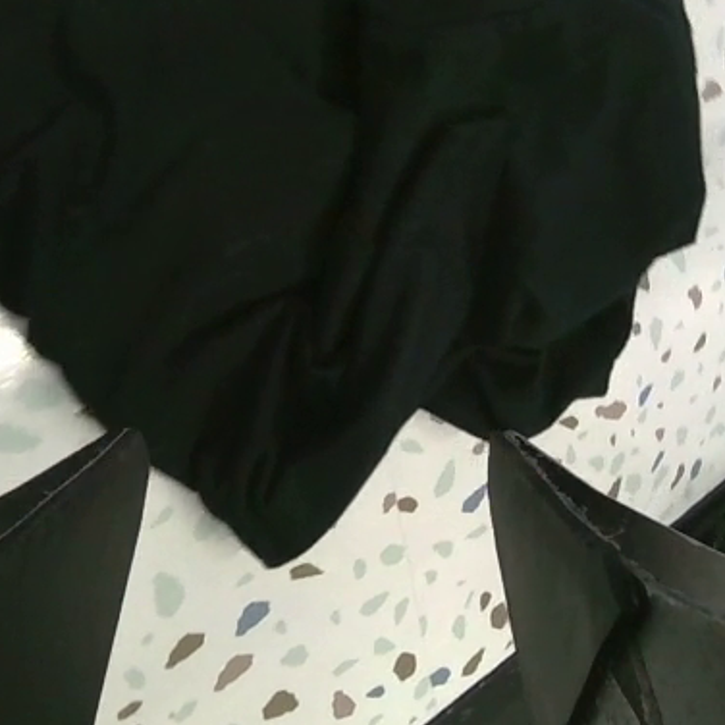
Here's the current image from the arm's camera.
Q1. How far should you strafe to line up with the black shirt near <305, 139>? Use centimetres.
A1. Left: 0.9 centimeters

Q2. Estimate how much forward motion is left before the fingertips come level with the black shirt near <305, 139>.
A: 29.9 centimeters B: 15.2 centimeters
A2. B

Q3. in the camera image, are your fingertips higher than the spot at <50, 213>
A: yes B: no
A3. B

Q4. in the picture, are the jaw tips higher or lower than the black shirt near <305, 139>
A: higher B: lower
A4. B

